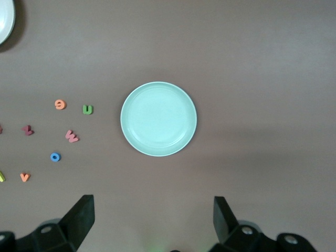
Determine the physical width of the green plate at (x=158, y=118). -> 0.199 m wide.
